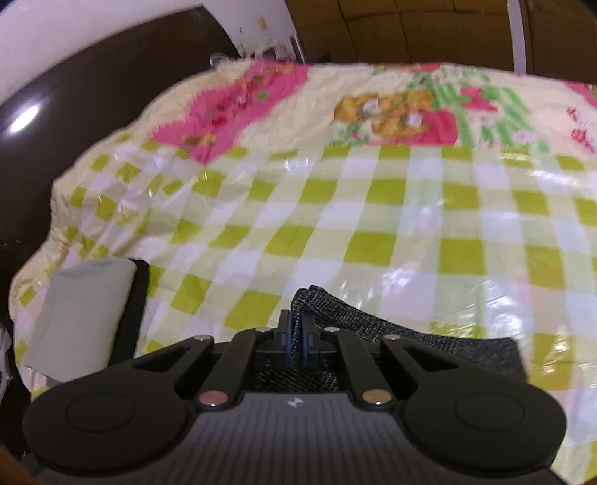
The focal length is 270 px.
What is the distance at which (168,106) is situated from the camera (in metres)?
0.735

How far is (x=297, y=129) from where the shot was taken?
2.150ft

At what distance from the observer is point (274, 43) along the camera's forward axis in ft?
4.286

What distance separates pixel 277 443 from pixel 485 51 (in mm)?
2282

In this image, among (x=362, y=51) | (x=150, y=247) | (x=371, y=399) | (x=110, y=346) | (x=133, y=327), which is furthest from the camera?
(x=362, y=51)

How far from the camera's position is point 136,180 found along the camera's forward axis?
0.600m

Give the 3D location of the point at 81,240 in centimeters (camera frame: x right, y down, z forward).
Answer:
(-53.2, -1.9, 54.4)

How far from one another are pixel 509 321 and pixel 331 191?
31.4 centimetres

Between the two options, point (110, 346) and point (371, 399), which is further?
point (110, 346)

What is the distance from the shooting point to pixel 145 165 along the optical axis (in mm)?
619

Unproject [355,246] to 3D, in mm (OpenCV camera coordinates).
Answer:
(74, -2, 331)

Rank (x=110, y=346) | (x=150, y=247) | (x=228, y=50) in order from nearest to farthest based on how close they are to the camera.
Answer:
1. (x=110, y=346)
2. (x=150, y=247)
3. (x=228, y=50)

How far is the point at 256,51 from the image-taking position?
4.118ft

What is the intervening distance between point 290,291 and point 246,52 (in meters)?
1.495

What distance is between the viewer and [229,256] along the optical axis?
1.285ft

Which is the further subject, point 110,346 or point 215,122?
point 215,122

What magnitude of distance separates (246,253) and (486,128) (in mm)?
489

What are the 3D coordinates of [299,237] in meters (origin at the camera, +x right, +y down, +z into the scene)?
(0.007, -0.014, 0.373)

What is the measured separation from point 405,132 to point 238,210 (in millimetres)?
355

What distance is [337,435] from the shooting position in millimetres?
46

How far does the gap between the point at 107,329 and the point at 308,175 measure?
40.9 cm

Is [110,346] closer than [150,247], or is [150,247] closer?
[110,346]

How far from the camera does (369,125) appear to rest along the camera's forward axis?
550 millimetres
